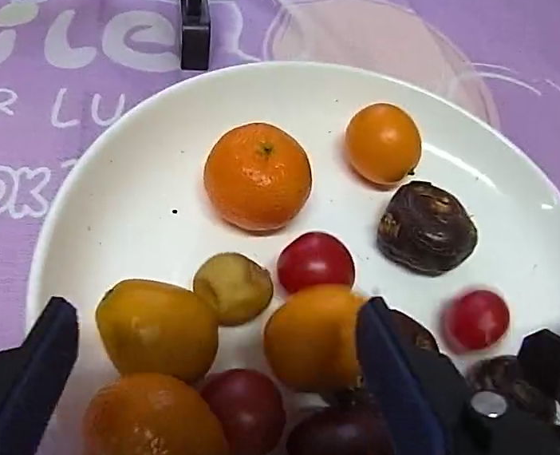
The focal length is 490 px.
I'd like the distance from the camera to point (553, 357). Round it.
Roughly 14 centimetres
Of point (191, 327) and point (200, 423), which sits deeper in the scene?
Point (191, 327)
Tell me the distance from the viewpoint to point (49, 14). Round it.
Roughly 28 centimetres
What is the depth value of point (489, 310)? Round it.
Roughly 19 centimetres
Say the depth of point (408, 425). Round it.
Roughly 8 centimetres
Depth estimate for point (356, 180), please. Round it.
Roughly 24 centimetres
